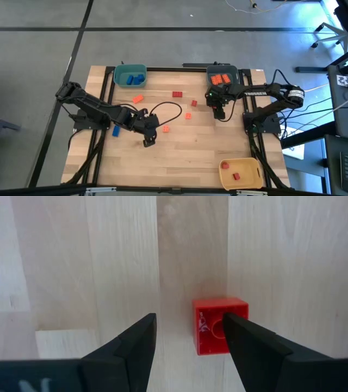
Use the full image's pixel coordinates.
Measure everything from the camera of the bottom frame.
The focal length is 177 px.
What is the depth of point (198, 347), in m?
0.116
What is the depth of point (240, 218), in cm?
11.7
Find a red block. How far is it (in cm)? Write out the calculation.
Location: (220, 325)
Edges: (219, 298), (223, 353)
Size in pixels = √((223 - 219)² + (353 - 298)²) = 55 px
True size ≈ 3.7 cm
Depth = focal length × true size / size in pixels = 177 × 3.7 / 55 = 11.9 cm
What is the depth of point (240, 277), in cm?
12.4
